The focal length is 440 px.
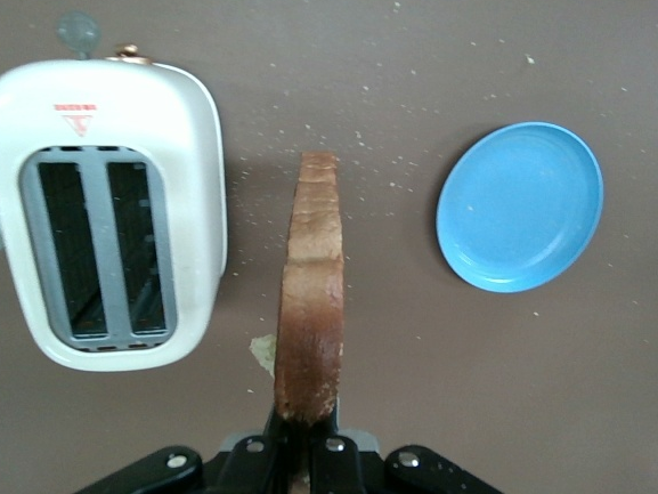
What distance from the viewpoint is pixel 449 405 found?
0.602 metres

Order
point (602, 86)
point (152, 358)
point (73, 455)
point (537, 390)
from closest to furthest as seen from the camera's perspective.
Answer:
point (152, 358)
point (602, 86)
point (73, 455)
point (537, 390)

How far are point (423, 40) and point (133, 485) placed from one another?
44.8cm

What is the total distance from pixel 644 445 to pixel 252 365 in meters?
0.630

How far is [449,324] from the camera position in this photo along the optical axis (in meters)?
0.558

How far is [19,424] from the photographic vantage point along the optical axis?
517 millimetres

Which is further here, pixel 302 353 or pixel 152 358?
pixel 152 358

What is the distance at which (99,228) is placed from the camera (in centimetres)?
29.8

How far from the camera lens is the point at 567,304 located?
57.4cm

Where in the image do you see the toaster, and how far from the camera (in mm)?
[107,210], 295 mm

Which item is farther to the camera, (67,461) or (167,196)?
(67,461)

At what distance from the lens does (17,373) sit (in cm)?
49.5

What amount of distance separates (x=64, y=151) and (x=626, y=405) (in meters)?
0.776

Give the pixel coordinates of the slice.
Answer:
(311, 290)

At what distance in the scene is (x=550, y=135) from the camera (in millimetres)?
472

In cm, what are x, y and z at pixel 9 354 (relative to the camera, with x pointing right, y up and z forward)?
(-35.1, -11.8, 48.5)

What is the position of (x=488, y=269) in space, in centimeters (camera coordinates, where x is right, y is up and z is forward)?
(19.0, -2.7, 52.5)

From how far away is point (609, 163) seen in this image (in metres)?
0.514

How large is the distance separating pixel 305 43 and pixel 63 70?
0.228 m
